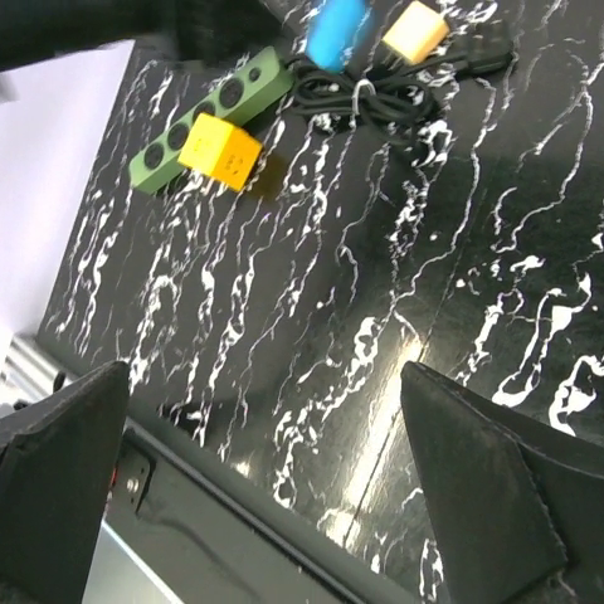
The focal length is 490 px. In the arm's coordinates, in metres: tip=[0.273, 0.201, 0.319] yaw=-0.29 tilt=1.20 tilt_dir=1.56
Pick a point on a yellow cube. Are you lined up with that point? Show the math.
Yellow cube: at (218, 150)
Where the gripper would land if it went straight down: (490, 404)
Error right in the image ≈ -0.231 m
Error up in the image ≈ 0.273 m
Image right, in the arm's axes = (cos(yaw), sin(yaw)) = (cos(-0.29), sin(-0.29)) = (0.958, -0.286)
Image up, in the arm's axes = (-sin(yaw), cos(yaw)) = (0.286, 0.958)
Move = error right × image right + error up × image up = -0.231 × (0.958, -0.286) + 0.273 × (0.286, 0.958) = (-0.143, 0.328) m
New position = tip + move = (0.273, 0.201) + (-0.143, 0.328) = (0.130, 0.529) m
Distance to move = √((-0.143)² + 0.328²) = 0.358 m
Lined up (within 0.02 m)? 0.358 ≥ 0.02, so no
